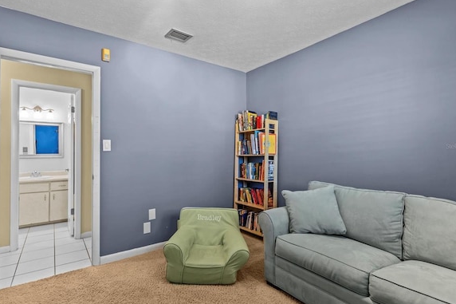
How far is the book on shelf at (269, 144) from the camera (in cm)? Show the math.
Edges: (262, 132), (262, 154)
Actual size ≈ 29.7 cm
Size in pixels = 154 - 132 = 22 px
Focal length ≈ 250 px
Distance from the camera = focal length × actual size / size in pixels = 250 × 29.7 / 22 = 337.5 cm
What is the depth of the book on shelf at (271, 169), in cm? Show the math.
Edges: (271, 160), (270, 180)
Actual size ≈ 27.2 cm
Size in pixels = √((271 - 270)² + (180 - 160)²) = 20 px
Distance from the camera = focal length × actual size / size in pixels = 250 × 27.2 / 20 = 340.0 cm
